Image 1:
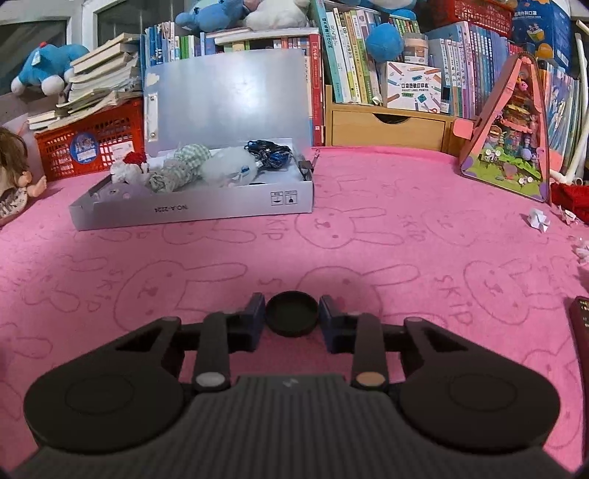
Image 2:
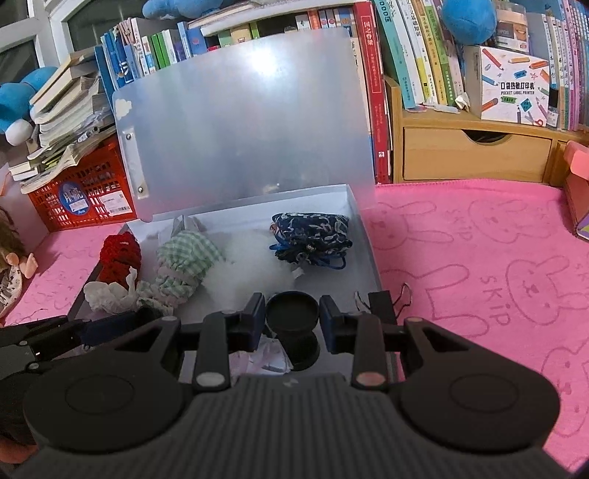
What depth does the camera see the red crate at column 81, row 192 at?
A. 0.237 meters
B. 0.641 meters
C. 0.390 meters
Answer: C
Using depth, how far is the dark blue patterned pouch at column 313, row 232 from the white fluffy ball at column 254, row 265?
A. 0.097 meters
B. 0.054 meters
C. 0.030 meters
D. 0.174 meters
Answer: B
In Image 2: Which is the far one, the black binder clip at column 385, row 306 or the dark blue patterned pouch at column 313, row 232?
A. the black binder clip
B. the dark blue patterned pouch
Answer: B
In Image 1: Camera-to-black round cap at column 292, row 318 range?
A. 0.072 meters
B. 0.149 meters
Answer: B
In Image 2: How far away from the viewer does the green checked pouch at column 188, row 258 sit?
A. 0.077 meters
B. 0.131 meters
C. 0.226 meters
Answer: C
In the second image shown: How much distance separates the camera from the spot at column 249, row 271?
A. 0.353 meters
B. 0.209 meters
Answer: B
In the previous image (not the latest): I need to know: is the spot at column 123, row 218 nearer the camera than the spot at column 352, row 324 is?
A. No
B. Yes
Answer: A
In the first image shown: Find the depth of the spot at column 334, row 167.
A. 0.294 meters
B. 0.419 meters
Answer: B
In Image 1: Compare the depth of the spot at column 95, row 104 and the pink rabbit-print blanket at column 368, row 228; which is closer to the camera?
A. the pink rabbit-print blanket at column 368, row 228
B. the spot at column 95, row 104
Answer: A
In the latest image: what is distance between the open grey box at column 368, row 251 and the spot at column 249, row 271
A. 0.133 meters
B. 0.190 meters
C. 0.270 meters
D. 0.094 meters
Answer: D
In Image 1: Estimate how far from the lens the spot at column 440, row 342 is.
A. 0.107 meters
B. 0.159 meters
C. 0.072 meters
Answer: C
